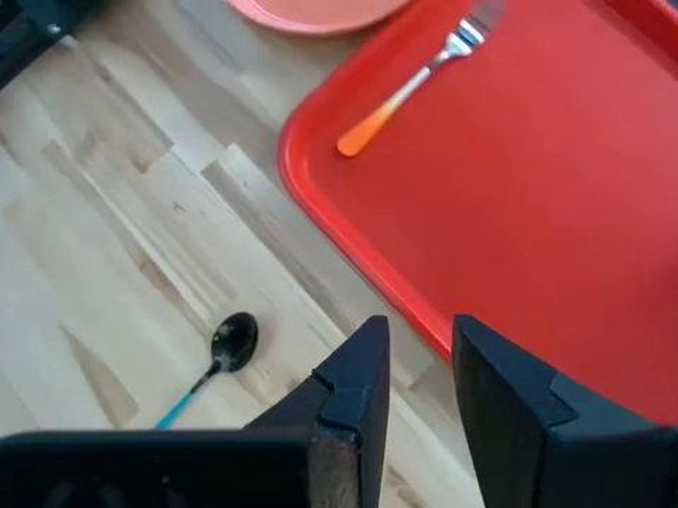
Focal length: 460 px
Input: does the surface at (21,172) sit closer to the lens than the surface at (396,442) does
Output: No.
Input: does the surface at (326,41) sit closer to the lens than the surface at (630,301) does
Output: No.
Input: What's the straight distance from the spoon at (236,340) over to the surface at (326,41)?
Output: ~296 mm.
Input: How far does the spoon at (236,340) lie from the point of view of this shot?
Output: ~401 mm.
